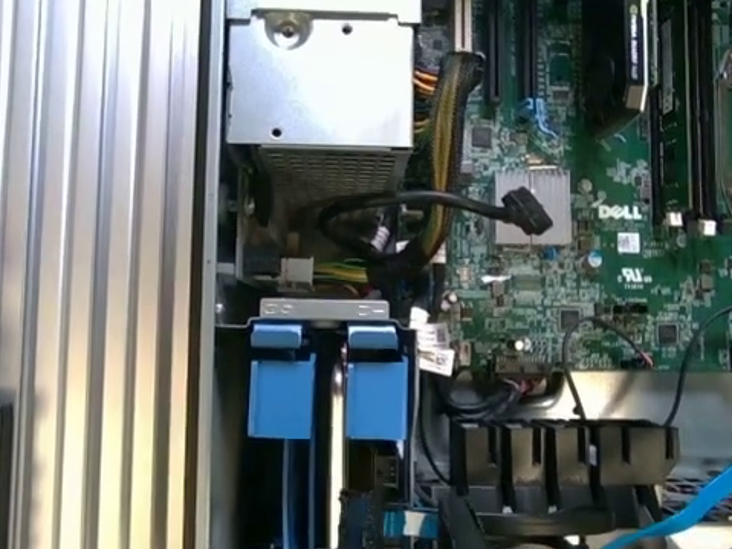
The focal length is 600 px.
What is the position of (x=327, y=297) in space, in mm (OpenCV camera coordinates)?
(-18, 11, 276)

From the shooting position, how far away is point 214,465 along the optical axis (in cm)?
19.2

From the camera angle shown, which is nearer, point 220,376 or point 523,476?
point 220,376

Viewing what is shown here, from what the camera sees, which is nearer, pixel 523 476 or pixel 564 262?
pixel 523 476

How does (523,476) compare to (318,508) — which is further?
(523,476)

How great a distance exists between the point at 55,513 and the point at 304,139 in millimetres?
289

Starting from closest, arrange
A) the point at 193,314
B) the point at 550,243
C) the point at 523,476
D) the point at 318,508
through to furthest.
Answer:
the point at 193,314
the point at 318,508
the point at 523,476
the point at 550,243

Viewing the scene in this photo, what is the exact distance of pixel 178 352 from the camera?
364mm

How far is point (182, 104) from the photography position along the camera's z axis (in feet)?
1.240

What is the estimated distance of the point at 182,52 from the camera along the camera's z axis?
15.00 inches

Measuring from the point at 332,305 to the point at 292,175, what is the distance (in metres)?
0.061

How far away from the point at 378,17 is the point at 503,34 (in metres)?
0.178

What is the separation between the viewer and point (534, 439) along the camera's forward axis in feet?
0.893

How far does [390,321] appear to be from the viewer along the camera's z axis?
0.210 meters

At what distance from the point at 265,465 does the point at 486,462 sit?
3.90 inches

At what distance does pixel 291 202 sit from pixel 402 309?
7.7 cm

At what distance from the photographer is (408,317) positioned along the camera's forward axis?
293 millimetres

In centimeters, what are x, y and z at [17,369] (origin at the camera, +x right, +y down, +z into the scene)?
(-21.0, 5.7, 35.7)

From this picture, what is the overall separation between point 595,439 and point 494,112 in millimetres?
195

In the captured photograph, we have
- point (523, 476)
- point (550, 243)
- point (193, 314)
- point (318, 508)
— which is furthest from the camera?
point (550, 243)

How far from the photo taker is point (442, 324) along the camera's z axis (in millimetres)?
282

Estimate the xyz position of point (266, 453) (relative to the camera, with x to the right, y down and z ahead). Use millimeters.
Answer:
(-40, 73, 242)

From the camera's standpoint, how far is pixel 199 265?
19.4 cm
